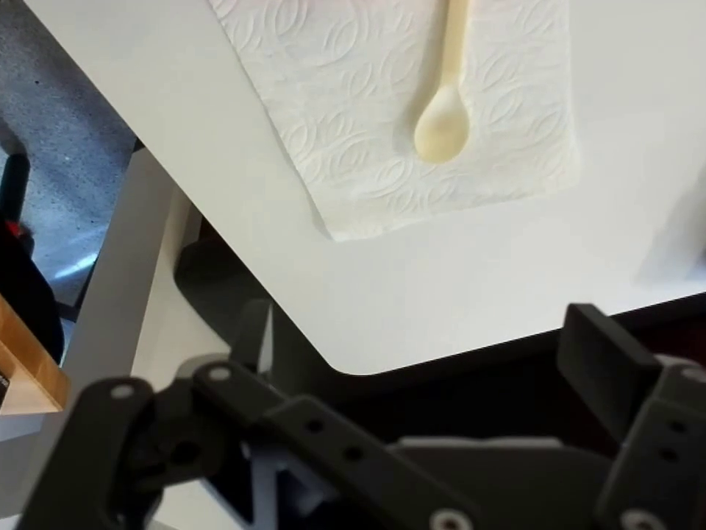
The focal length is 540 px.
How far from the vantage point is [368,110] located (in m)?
0.343

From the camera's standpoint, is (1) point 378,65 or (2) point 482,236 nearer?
(1) point 378,65

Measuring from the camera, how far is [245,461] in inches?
4.01

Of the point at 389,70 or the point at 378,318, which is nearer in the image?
the point at 389,70

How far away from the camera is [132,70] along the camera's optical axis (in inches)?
12.12

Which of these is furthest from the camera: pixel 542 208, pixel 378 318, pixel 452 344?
pixel 452 344

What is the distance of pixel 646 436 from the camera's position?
0.306 feet

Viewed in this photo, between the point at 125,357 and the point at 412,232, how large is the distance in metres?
0.436

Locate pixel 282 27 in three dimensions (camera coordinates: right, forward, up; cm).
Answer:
(-3.9, 29.7, 13.1)

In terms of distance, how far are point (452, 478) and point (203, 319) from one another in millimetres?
824

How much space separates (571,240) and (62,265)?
135.8cm

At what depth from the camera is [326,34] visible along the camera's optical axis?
303 millimetres

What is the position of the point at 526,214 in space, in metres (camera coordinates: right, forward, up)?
(0.134, 0.432, 0.039)

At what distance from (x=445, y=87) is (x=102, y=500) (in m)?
0.309

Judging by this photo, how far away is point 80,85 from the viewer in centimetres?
103.4

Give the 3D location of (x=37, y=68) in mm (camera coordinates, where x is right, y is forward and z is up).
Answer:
(-604, 996, 376)

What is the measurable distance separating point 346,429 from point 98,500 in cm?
4.0

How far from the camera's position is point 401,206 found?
410 mm

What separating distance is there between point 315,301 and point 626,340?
37.7 cm

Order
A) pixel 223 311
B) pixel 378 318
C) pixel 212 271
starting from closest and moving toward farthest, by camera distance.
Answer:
pixel 378 318
pixel 212 271
pixel 223 311

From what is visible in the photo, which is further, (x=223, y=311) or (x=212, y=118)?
(x=223, y=311)

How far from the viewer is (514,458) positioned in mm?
95

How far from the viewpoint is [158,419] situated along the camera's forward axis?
10.6 centimetres
